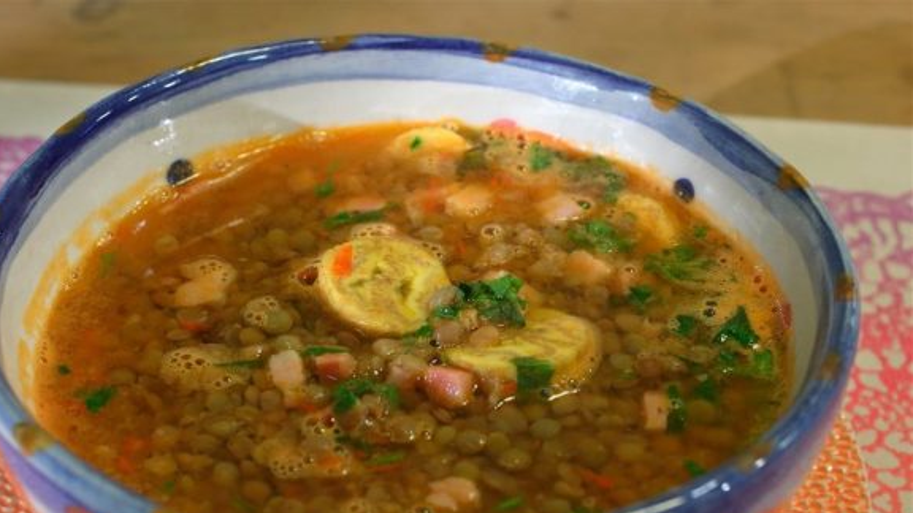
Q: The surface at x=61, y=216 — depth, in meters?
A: About 0.379 meters.
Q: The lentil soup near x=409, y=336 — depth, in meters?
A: About 0.367 meters.
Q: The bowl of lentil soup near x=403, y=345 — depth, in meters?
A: About 0.363 meters.
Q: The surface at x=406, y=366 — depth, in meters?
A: About 0.355 meters.
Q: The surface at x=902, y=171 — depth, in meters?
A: About 0.495 meters.
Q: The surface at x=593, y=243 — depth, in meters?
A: About 0.397 meters.
